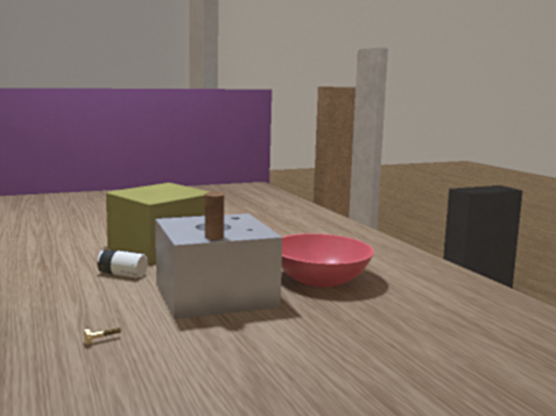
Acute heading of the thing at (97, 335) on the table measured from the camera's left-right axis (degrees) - 35 degrees
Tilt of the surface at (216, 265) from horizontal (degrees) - 90 degrees
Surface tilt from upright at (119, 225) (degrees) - 0 degrees
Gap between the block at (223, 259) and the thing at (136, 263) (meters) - 0.02 metres
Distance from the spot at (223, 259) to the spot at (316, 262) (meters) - 0.11 metres
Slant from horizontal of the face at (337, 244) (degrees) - 65 degrees
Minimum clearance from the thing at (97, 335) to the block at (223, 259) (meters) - 0.06 metres
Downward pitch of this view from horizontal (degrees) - 13 degrees
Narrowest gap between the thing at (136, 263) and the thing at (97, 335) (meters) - 0.13 metres
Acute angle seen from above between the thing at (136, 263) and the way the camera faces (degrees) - 75 degrees
